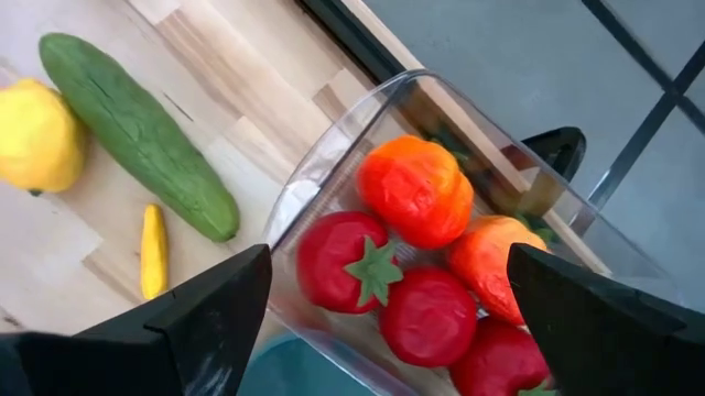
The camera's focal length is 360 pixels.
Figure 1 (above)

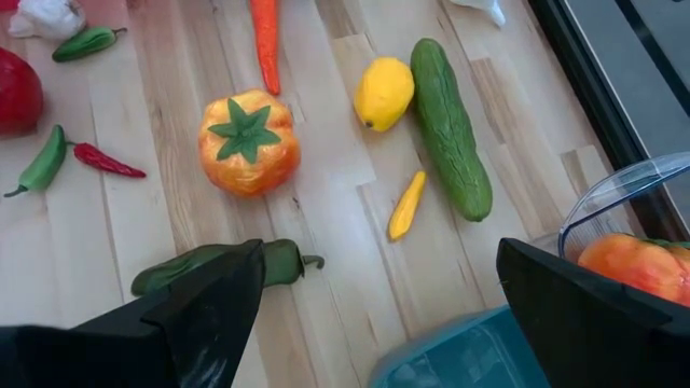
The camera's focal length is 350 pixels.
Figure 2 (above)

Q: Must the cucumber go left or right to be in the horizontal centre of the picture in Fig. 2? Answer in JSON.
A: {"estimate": "left"}
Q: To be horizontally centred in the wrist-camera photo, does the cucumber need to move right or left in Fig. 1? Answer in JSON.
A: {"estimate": "right"}
